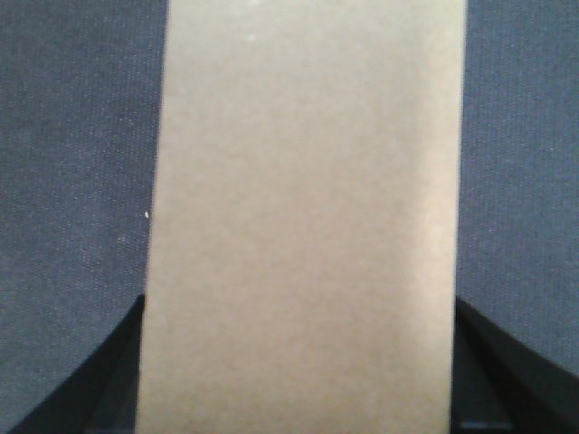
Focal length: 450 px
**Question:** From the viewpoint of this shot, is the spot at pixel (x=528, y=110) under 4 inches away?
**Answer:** no

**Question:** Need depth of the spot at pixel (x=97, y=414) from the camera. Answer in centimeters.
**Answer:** 7.3 centimeters

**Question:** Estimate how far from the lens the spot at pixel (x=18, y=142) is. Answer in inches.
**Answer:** 9.4 inches

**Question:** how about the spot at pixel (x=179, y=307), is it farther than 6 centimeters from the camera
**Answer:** yes

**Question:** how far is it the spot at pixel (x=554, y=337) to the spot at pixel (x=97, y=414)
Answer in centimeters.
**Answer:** 21.3 centimeters

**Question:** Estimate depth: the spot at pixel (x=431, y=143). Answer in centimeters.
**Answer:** 7.6 centimeters

